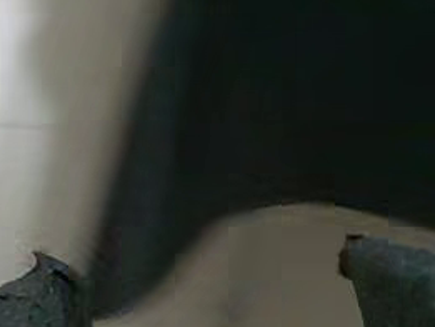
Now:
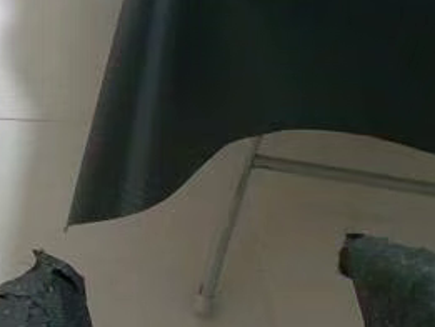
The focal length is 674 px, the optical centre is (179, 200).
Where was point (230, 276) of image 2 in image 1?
[250, 293]
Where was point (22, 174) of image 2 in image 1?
[42, 184]
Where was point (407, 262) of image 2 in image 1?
on the gripper
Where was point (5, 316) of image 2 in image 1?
on the gripper
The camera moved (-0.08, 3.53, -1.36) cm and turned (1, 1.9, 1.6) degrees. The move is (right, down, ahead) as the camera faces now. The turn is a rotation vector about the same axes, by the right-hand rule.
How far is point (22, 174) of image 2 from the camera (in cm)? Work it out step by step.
In image 1: (42, 184)
Lens distortion: small
Without the rotation = (42, 184) rotated by (-1, -1.9, -1.6) degrees = (18, 200)
Disparity in y = 200 - 174 = 26 px
Pixels from centre = 200 - 200 = 0 px
Depth = (focal length × move down - pixels from centre × move ahead) / disparity = (674 × 3.53 - 0 × (-1.36)) / 26 = (2379.22 - 0) / 26 = 2379.22 / 26 = 91.5 cm
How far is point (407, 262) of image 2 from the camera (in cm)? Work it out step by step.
In image 1: it moves with the camera, so can't triangulate
Estimated depth ≈ 8.5 cm
